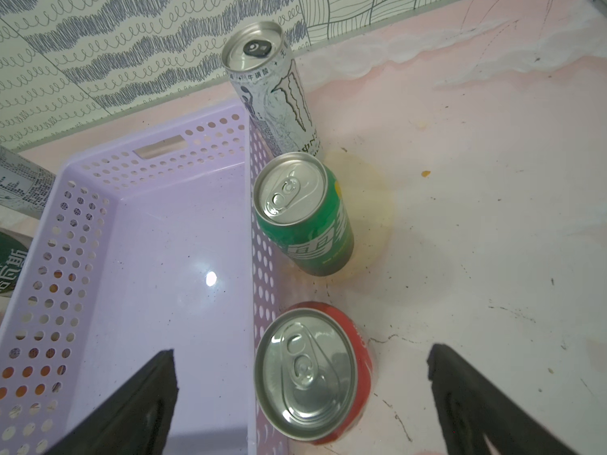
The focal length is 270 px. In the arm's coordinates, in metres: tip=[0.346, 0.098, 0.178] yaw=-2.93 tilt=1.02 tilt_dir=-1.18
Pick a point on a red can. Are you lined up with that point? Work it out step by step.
Red can: pixel (310, 373)
Spot straight below the gripper: (328, 367)
Error right in the picture ≈ -0.009 m
Error up in the picture ≈ -0.002 m
Picture right, in the arm's axes = (cos(yaw), sin(yaw)) = (cos(-2.93), sin(-2.93)) = (-0.978, -0.210)
Picture up, in the arm's axes = (-sin(yaw), cos(yaw)) = (0.210, -0.978)
Move = error right · picture right + error up · picture up = -0.009 · (-0.978, -0.210) + (-0.002) · (0.210, -0.978) = (0.008, 0.004) m
New position = tip + move = (0.346, 0.098) + (0.008, 0.004) = (0.354, 0.102) m
Length of the move = √(0.008² + 0.004²) = 0.009 m
Lined up (within 0.02 m)? 0.009 < 0.02, so yes
